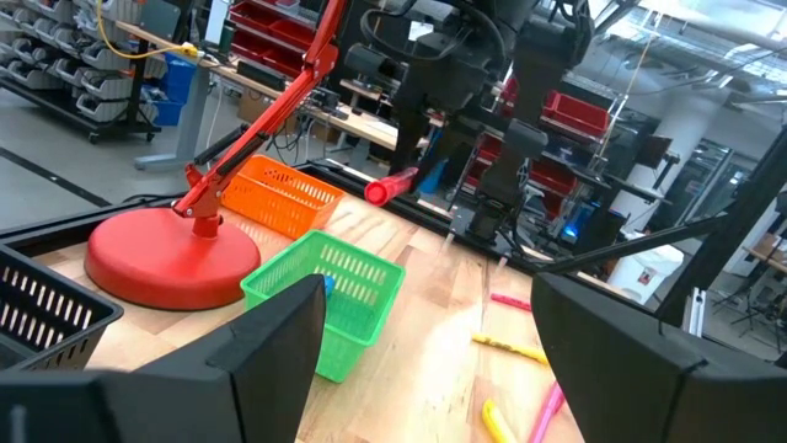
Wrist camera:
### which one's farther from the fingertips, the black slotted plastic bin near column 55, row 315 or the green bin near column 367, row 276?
The green bin

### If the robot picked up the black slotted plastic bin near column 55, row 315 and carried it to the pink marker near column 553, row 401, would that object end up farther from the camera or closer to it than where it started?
Farther

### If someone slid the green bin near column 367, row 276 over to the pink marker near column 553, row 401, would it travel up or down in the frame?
Down

